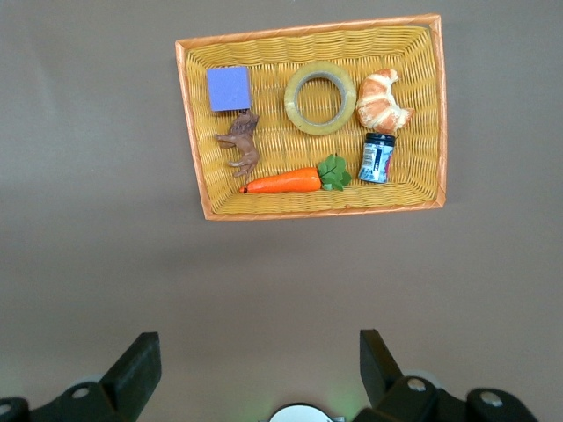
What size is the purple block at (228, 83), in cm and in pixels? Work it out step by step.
True size ≈ 6.1 cm
Edge pixels: (227, 68), (230, 110)
Size in pixels = √((230 - 227)² + (110 - 68)²) = 42 px
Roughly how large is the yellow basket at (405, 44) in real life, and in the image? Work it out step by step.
True size ≈ 39.5 cm
Edge pixels: (188, 133), (446, 109)
Size in pixels = √((446 - 188)² + (133 - 109)²) = 259 px
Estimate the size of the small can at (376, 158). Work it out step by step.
True size ≈ 7.7 cm
Edge pixels: (372, 181), (381, 133)
Size in pixels = √((381 - 372)² + (181 - 133)²) = 49 px
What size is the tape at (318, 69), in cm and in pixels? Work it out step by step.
True size ≈ 11.1 cm
Edge pixels: (292, 122), (347, 74)
Size in pixels = √((347 - 292)² + (122 - 74)²) = 73 px
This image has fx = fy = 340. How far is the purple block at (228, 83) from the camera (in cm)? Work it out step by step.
Depth = focal length × true size / size in pixels = 340 × 6.1 / 42 = 49.4 cm
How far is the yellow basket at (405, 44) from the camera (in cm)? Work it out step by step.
Depth = focal length × true size / size in pixels = 340 × 39.5 / 259 = 51.9 cm
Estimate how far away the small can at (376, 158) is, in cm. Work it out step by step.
Depth = focal length × true size / size in pixels = 340 × 7.7 / 49 = 53.4 cm
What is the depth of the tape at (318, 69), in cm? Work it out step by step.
Depth = focal length × true size / size in pixels = 340 × 11.1 / 73 = 51.7 cm
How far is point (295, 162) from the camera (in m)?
0.600
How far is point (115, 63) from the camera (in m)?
0.583
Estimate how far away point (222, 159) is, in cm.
59.3
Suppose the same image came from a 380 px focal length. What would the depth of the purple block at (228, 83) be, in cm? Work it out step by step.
Depth = focal length × true size / size in pixels = 380 × 6.1 / 42 = 55.2 cm
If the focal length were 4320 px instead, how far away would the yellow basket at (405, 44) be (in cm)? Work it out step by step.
Depth = focal length × true size / size in pixels = 4320 × 39.5 / 259 = 658.8 cm
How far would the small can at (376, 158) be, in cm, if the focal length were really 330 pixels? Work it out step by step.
Depth = focal length × true size / size in pixels = 330 × 7.7 / 49 = 51.9 cm
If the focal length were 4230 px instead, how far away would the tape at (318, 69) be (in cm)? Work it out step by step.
Depth = focal length × true size / size in pixels = 4230 × 11.1 / 73 = 643.2 cm
